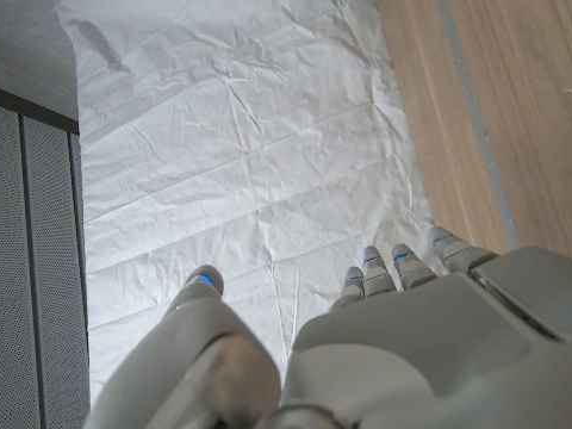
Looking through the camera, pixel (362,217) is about 51 cm away.
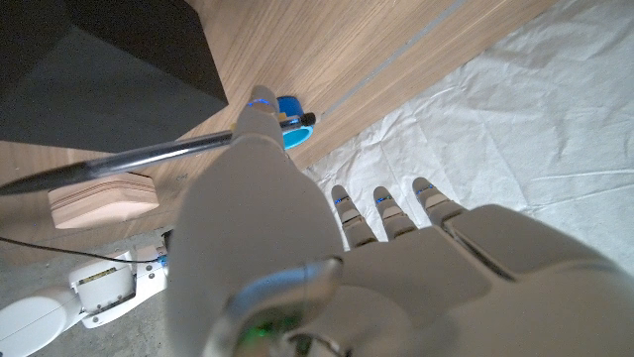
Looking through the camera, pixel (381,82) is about 42 cm away.
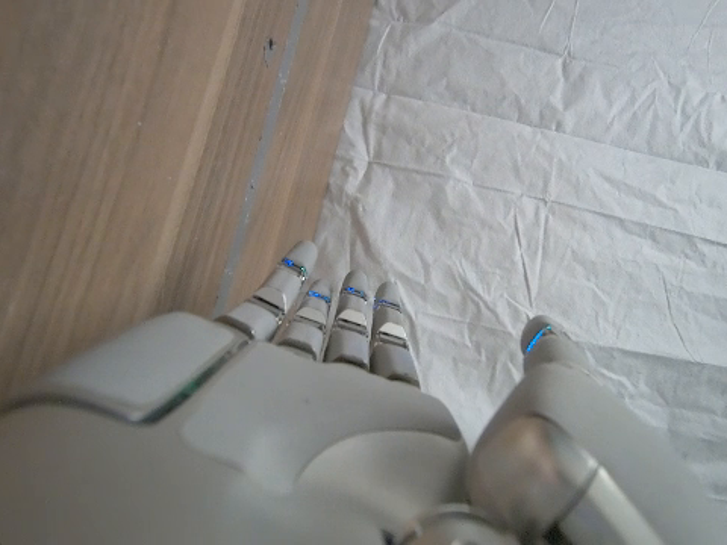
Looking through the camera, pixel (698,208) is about 51 cm away.
